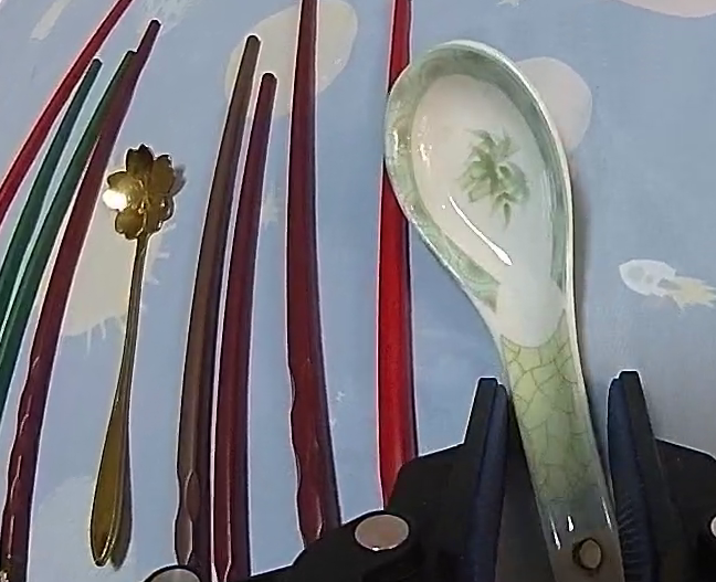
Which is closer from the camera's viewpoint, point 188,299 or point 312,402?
point 312,402

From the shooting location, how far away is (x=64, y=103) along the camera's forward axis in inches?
10.51

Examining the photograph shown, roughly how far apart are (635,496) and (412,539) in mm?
31

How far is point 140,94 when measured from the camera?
24.0cm

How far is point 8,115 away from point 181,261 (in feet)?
0.570

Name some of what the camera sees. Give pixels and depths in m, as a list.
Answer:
- white-and-green ceramic soup spoon (492,198): 0.145 m

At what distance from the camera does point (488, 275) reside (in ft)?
0.458

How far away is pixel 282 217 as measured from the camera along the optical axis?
0.586ft

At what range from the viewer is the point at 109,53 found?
10.51 inches

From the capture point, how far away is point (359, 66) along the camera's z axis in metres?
0.191

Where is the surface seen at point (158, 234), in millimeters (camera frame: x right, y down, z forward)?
(-61, -15, 200)

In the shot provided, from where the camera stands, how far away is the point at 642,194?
0.135 meters

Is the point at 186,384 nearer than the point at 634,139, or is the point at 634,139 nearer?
the point at 634,139

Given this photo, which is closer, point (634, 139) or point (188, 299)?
point (634, 139)

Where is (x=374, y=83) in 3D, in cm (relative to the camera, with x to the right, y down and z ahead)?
(0.3, -5.7, 18.5)

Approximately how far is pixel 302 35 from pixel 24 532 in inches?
6.88

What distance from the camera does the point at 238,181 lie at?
0.192 meters

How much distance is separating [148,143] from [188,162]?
2.6cm
